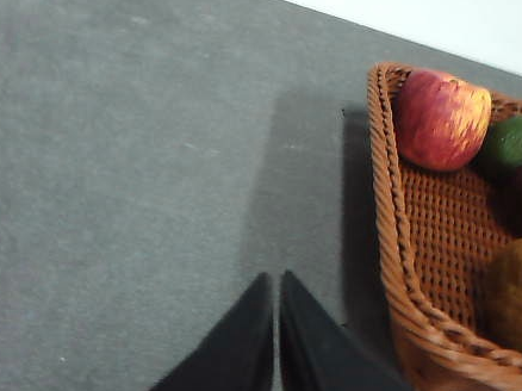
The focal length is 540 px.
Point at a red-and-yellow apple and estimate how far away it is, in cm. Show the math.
Location: (441, 112)
Edge pixels: (422, 166), (455, 77)
Span in pixels = √((455 - 422)² + (166 - 77)²) = 95 px
True span ≈ 6.8 cm
Distance from the camera = focal length × true span / span in pixels = 540 × 6.8 / 95 = 38.7 cm
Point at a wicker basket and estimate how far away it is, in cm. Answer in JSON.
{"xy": [441, 234], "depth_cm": 35.3}
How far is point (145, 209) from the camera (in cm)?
30.7
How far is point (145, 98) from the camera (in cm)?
40.7
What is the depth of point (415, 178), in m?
0.401
